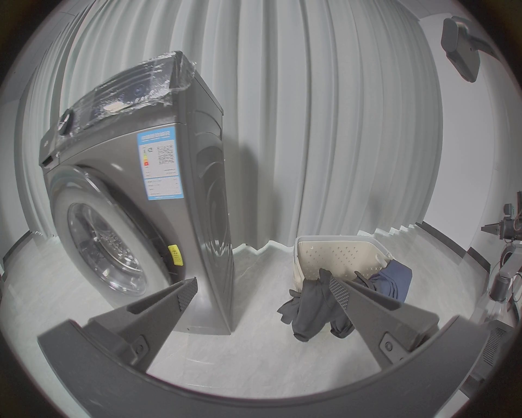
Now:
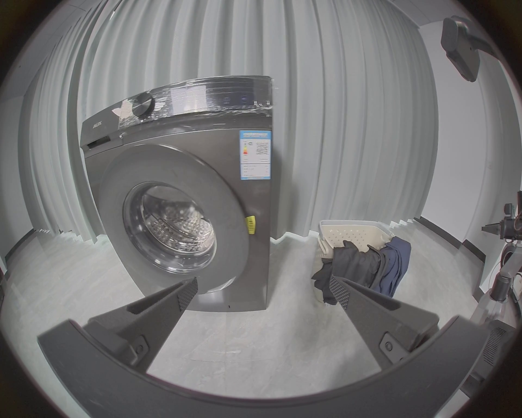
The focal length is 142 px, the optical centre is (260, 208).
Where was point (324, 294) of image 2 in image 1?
[294, 329]
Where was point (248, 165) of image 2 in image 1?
[152, 180]
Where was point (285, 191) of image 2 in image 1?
[265, 197]
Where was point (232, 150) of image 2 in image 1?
[133, 161]
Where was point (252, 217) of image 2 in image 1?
[174, 246]
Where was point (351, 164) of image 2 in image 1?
[344, 164]
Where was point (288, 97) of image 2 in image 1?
[264, 87]
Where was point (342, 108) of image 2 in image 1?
[331, 98]
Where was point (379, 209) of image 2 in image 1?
[377, 215]
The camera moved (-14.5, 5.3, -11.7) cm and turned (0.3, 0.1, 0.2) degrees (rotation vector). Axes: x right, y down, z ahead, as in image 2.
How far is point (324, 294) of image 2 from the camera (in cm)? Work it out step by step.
Same point in image 1: (294, 329)
Lens distortion: too large to triangulate
Depth ≈ 47.8 cm
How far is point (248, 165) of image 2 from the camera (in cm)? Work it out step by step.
Same point in image 1: (152, 180)
Lens distortion: too large to triangulate
Depth ≈ 30.7 cm
